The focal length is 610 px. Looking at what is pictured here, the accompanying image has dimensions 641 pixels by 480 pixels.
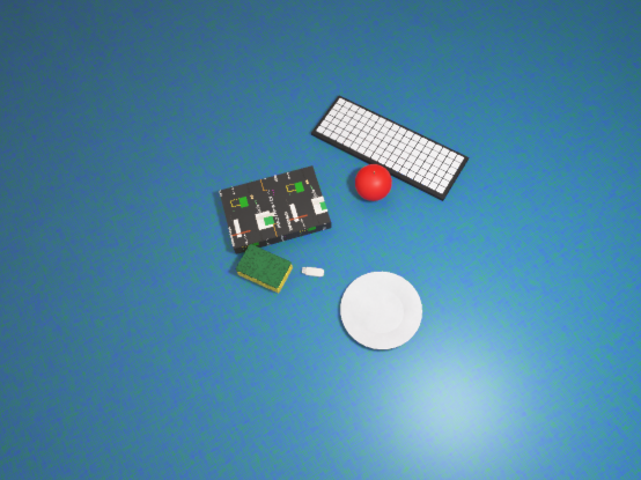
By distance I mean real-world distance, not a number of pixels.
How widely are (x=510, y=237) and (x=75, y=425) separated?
3.275 feet

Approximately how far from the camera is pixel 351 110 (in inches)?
58.76

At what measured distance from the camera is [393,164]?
1.424 meters

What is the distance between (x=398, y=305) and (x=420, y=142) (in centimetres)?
40.7

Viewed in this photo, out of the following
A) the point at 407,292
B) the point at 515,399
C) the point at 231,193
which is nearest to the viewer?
the point at 515,399

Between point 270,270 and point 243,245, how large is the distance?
0.085m

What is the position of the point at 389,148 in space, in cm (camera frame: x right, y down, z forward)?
(16.3, -21.7, 143.9)

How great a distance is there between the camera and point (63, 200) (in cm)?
143.6

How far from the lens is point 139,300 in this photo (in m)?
1.325

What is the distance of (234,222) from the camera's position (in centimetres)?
135.8

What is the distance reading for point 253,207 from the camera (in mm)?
1372

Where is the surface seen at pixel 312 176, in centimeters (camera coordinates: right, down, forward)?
(-1.7, -14.7, 140.0)

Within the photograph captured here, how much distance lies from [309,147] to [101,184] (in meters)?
0.504

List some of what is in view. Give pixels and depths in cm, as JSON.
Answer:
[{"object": "keyboard", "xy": [390, 147], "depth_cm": 144.0}, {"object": "plate", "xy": [381, 310], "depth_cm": 128.8}, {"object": "book", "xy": [274, 209], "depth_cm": 136.8}, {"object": "sponge", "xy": [264, 268], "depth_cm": 130.7}]

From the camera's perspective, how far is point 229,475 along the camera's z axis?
116.8 cm

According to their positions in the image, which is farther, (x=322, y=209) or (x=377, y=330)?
(x=322, y=209)

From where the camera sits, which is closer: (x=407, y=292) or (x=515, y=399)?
(x=515, y=399)

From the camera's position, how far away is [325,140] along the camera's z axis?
4.801ft
